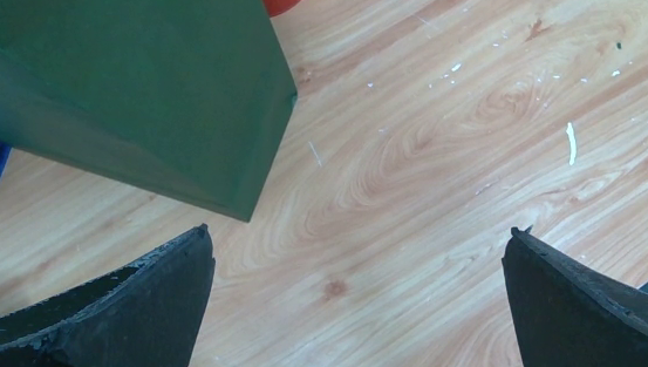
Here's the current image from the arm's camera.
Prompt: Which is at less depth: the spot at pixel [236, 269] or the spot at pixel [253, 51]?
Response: spot at pixel [253, 51]

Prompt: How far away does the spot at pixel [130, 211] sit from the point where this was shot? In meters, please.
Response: 0.400

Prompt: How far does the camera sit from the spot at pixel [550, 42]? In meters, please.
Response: 0.396

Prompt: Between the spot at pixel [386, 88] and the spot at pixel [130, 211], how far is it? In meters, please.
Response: 0.220

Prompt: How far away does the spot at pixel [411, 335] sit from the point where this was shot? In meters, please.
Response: 0.349

